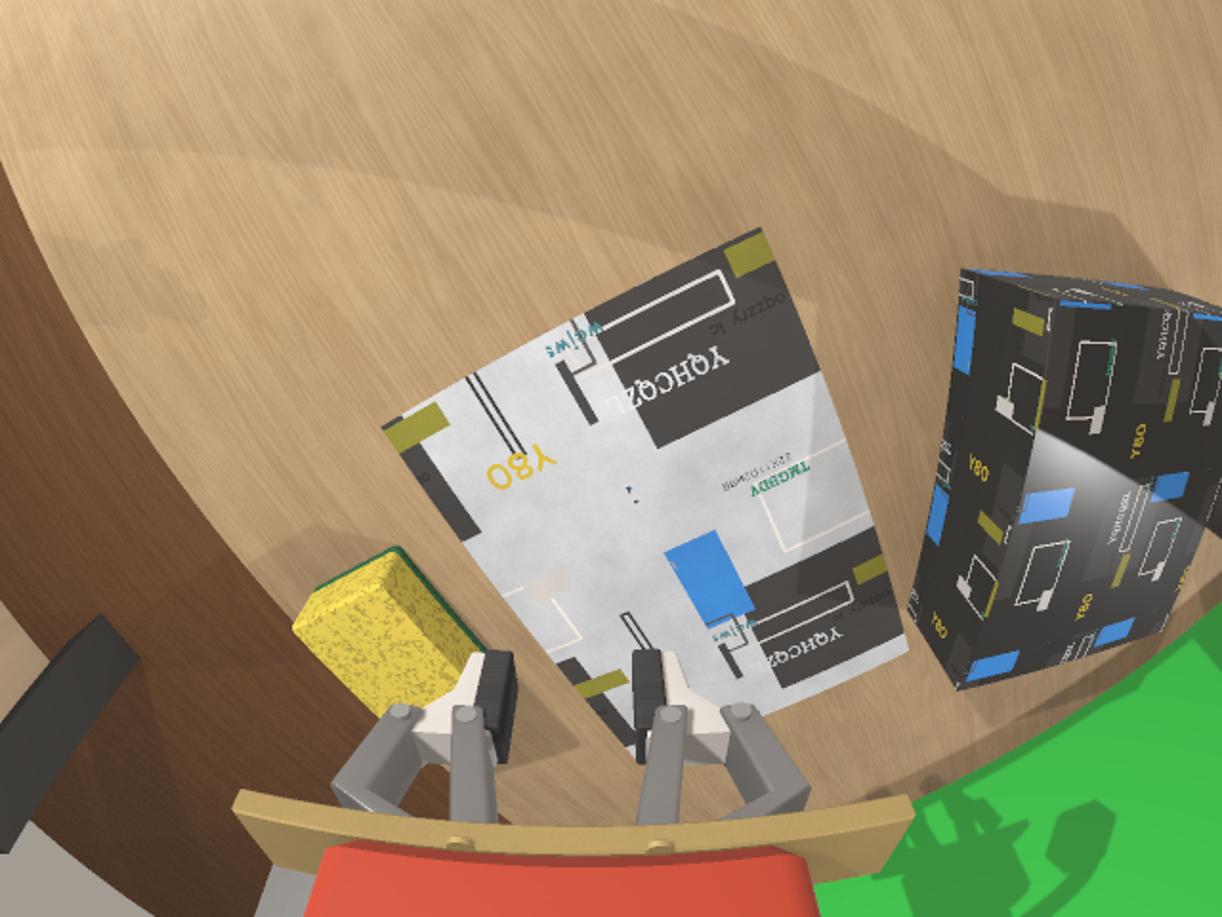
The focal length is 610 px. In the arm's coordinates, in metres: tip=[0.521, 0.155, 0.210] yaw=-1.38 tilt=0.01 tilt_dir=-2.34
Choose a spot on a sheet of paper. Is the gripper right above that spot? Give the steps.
Sheet of paper: pixel (669, 491)
Going straight down, the gripper lands at: (586, 423)
Gap right in the picture ≈ 0.041 m
Gap up in the picture ≈ -0.040 m
Picture right, in the arm's axes = (cos(yaw), sin(yaw)) = (cos(-1.38), sin(-1.38)) = (0.190, -0.982)
Picture up, in the arm's axes = (-sin(yaw), cos(yaw)) = (0.982, 0.190)
Move = gap right × picture right + gap up × picture up = 0.041 × (0.190, -0.982) + (-0.040) × (0.982, 0.190) = (-0.031, -0.048) m
New position = tip + move = (0.521, 0.155) + (-0.031, -0.048) = (0.490, 0.107) m
Distance to move = √((-0.031)² + (-0.048)²) = 0.057 m
Lined up (within 0.02 m)? 0.057 ≥ 0.02, so no
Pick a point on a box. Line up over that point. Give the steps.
Box: pixel (1066, 470)
Going straight down, the gripper lands at: (586, 423)
Gap right in the picture ≈ 0.222 m
Gap up in the picture ≈ 0.005 m (measured parallel to the ground, though from here the point appears below the landing spot)
Picture right, in the arm's axes = (cos(yaw), sin(yaw)) = (cos(-1.38), sin(-1.38)) = (0.190, -0.982)
Picture up, in the arm's axes = (-sin(yaw), cos(yaw)) = (0.982, 0.190)
Move = gap right × picture right + gap up × picture up = 0.222 × (0.190, -0.982) + 0.005 × (0.982, 0.190) = (0.047, -0.217) m
New position = tip + move = (0.521, 0.155) + (0.047, -0.217) = (0.568, -0.062) m
Distance to move = √(0.047² + (-0.217)²) = 0.222 m
Lined up before moving (within 0.02 m)? 0.222 ≥ 0.02, so no
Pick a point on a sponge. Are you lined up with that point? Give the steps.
Sponge: pixel (386, 633)
Going straight down, the gripper lands at: (586, 423)
Gap right in the picture ≈ -0.110 m
Gap up in the picture ≈ -0.102 m
Picture right, in the arm's axes = (cos(yaw), sin(yaw)) = (cos(-1.38), sin(-1.38)) = (0.190, -0.982)
Picture up, in the arm's axes = (-sin(yaw), cos(yaw)) = (0.982, 0.190)
Move = gap right × picture right + gap up × picture up = -0.110 × (0.190, -0.982) + (-0.102) × (0.982, 0.190) = (-0.121, 0.089) m
New position = tip + move = (0.521, 0.155) + (-0.121, 0.089) = (0.400, 0.244) m
Distance to move = √((-0.121)² + 0.089²) = 0.150 m
Lined up (within 0.02 m)? 0.150 ≥ 0.02, so no
